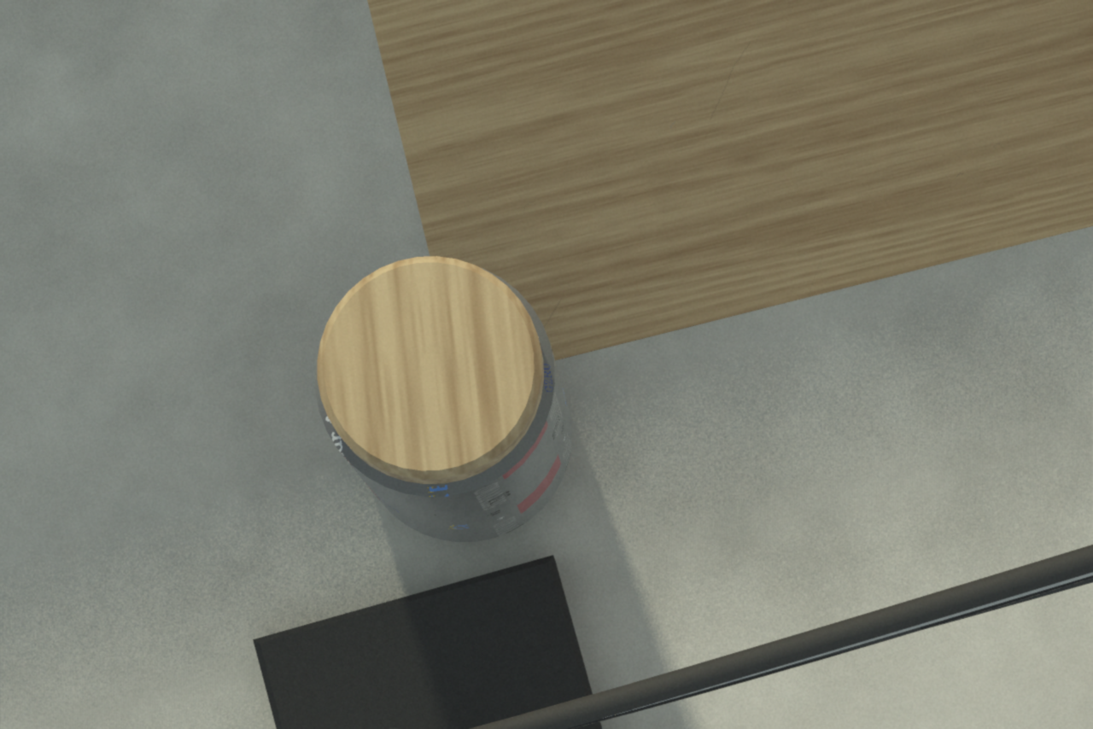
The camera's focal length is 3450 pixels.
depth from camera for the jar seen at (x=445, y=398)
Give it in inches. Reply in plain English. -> Its depth is about 36.0 inches.
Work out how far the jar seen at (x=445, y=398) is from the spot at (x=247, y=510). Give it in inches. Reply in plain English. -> 6.4 inches or so.
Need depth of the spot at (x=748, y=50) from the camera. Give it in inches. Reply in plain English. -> It's about 42.2 inches away.
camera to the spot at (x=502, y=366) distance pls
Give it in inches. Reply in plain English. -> Somewhere near 36.0 inches.
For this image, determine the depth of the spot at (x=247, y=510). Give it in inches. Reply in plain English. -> I'd estimate 41.6 inches.
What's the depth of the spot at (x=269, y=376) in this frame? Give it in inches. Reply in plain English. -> Somewhere near 41.9 inches.
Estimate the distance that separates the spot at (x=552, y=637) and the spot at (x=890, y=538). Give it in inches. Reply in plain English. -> About 4.2 inches apart.
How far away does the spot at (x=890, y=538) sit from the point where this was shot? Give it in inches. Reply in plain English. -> Somewhere near 41.2 inches.
